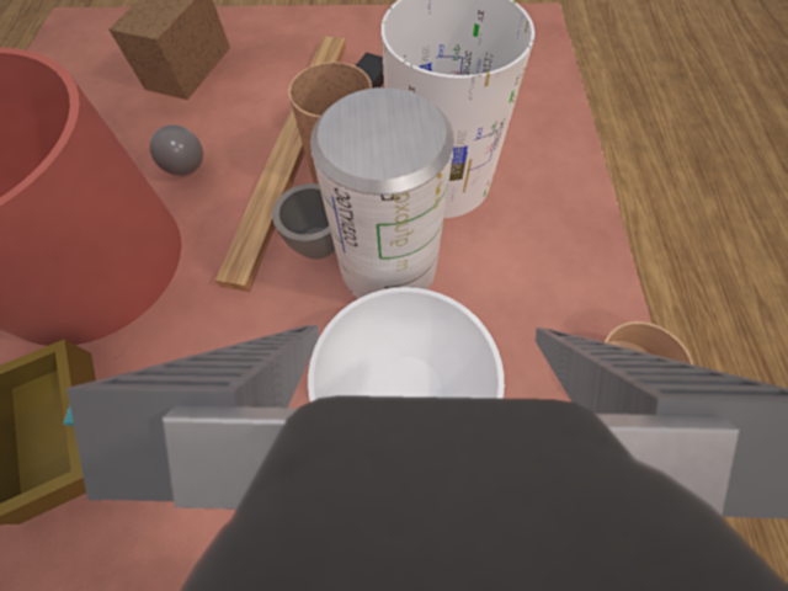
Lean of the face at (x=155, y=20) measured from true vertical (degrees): 90
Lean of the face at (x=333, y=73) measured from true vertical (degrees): 0
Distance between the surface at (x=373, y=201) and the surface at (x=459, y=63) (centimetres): 16.9
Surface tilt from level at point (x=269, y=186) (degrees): 0
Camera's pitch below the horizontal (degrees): 63
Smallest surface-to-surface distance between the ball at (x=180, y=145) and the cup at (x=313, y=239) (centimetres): 9.3
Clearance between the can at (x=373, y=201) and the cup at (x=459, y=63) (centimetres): 1.8
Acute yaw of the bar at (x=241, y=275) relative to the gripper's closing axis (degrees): 80
